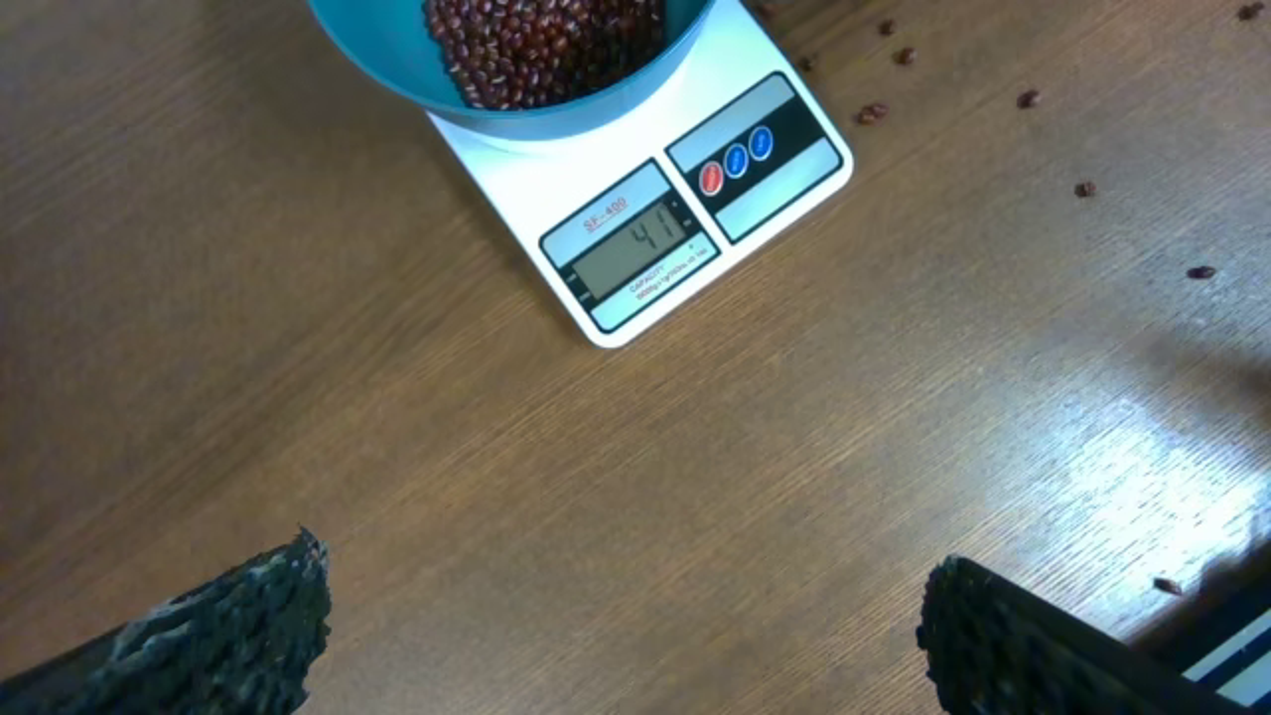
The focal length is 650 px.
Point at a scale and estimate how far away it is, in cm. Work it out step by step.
Location: (642, 201)
Edges: (517, 237), (779, 51)
Size in pixels = √((779 - 517)² + (237 - 51)²) = 321 px
Actual size ≈ 15.2 cm
Distance = focal length × actual size / size in pixels = 650 × 15.2 / 321 = 30.8 cm
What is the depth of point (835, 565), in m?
0.305
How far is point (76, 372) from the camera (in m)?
0.326
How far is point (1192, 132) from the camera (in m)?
0.316
